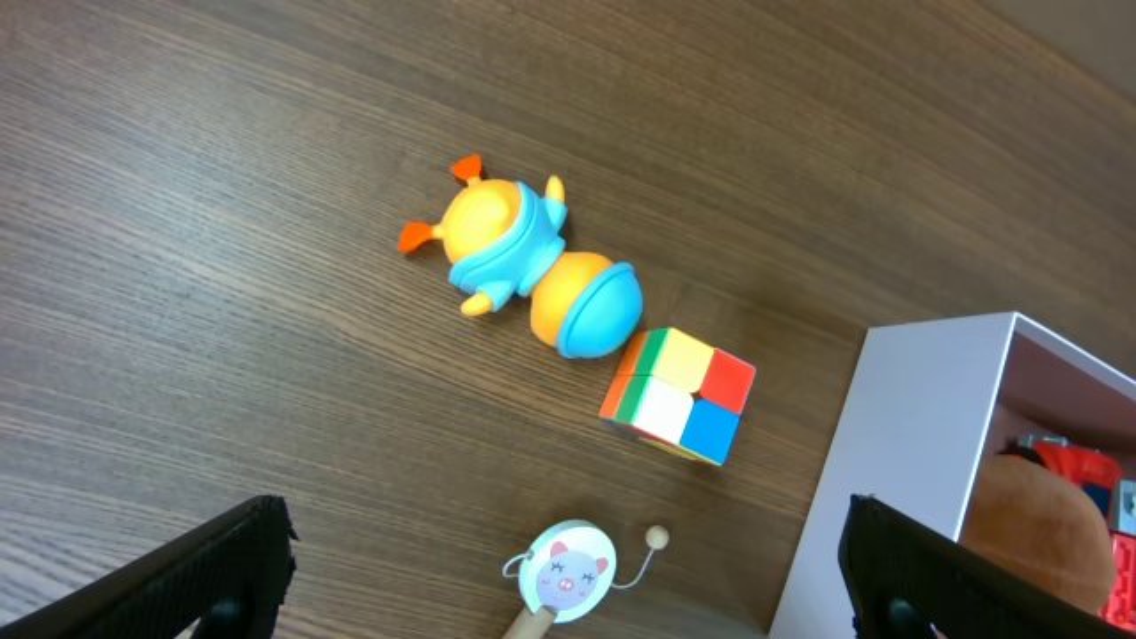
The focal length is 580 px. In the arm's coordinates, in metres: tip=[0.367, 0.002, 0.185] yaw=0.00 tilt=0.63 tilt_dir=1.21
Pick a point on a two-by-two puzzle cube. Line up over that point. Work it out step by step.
Two-by-two puzzle cube: pixel (680, 387)
Going straight down, the gripper lands at: (467, 437)
Gap right in the picture ≈ 0.093 m
Gap up in the picture ≈ 0.025 m
Picture right, in the arm's axes = (cos(yaw), sin(yaw)) = (cos(0.00), sin(0.00)) = (1.000, 0.000)
Picture up, in the arm's axes = (-sin(yaw), cos(yaw)) = (0.000, 1.000)
Move = gap right × picture right + gap up × picture up = 0.093 × (1.000, 0.000) + 0.025 × (0.000, 1.000) = (0.093, 0.025) m
New position = tip + move = (0.367, 0.002) + (0.093, 0.025) = (0.460, 0.027) m
Length of the move = √(0.093² + 0.025²) = 0.096 m
Lined up already (within 0.02 m)? 0.096 ≥ 0.02, so no
